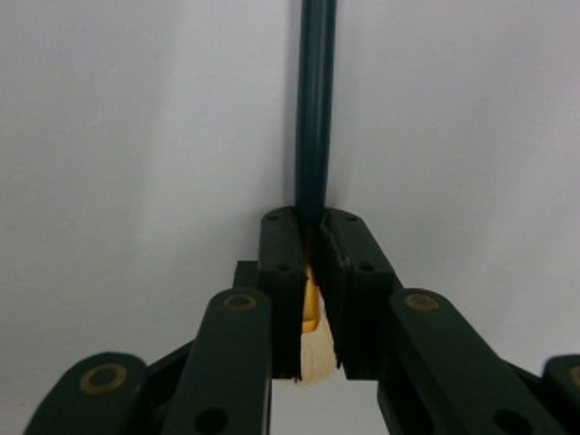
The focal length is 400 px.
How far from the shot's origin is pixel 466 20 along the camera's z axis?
88 millimetres

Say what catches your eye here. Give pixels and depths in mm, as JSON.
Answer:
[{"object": "pencil", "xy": [314, 109], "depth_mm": 85}]

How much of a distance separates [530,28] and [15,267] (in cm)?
14.0

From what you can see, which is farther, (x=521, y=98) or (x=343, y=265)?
(x=521, y=98)

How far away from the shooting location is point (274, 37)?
8.6 centimetres

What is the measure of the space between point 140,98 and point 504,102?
3.40 inches

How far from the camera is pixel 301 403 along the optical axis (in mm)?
133

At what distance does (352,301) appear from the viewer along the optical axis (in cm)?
7.1

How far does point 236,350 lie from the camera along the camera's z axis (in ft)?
0.180

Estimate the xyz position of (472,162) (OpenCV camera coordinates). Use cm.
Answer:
(4.7, -1.4, 10.3)

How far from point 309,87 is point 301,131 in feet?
0.035

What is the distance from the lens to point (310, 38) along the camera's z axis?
3.08 inches

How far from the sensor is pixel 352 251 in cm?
7.5

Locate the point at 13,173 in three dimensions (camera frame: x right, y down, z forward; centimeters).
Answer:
(-6.7, -1.1, 9.2)

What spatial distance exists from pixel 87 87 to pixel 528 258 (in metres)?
0.126

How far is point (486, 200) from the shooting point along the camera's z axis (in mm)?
108

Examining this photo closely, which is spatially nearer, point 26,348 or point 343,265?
point 343,265
